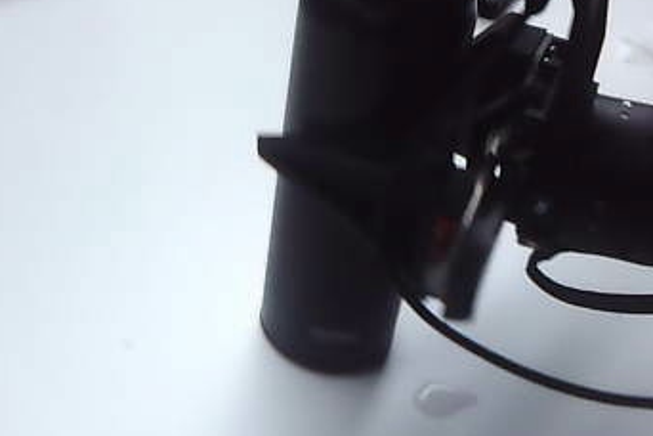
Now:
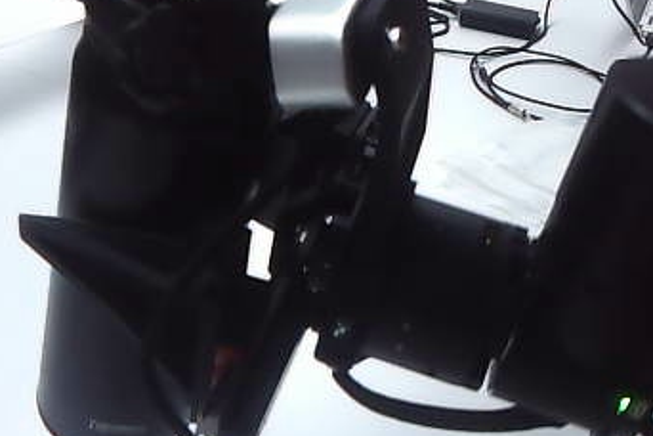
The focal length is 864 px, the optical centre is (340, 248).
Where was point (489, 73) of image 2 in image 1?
out of view
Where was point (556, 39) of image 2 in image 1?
out of view
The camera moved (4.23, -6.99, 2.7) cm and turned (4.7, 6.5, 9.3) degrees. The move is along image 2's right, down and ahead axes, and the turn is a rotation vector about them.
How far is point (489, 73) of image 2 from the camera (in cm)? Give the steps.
In image 1: out of view, so can't triangulate
Estimated depth: about 90.2 cm
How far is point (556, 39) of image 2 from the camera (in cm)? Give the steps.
In image 1: out of view, so can't triangulate
Estimated depth: about 101.3 cm
